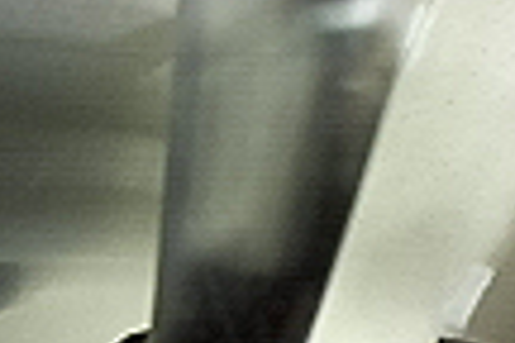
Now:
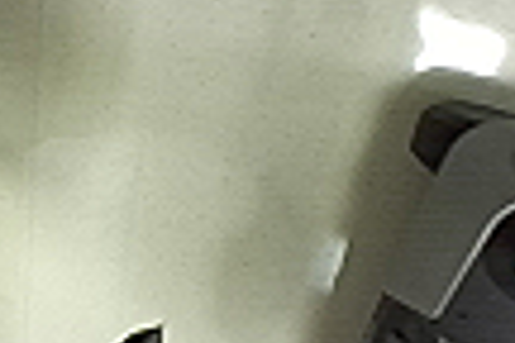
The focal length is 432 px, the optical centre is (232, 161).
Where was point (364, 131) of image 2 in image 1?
out of view
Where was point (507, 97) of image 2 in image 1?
out of view
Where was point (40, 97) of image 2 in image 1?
hidden
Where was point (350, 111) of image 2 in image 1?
out of view
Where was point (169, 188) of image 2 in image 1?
hidden
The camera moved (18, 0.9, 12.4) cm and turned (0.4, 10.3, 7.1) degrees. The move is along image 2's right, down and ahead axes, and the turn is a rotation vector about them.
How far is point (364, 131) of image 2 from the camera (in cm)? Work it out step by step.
Same point in image 1: out of view, so can't triangulate
Depth by eye ≈ 63.0 cm
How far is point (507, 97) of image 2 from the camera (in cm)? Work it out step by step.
Same point in image 1: out of view, so can't triangulate
Depth by eye ≈ 56.7 cm
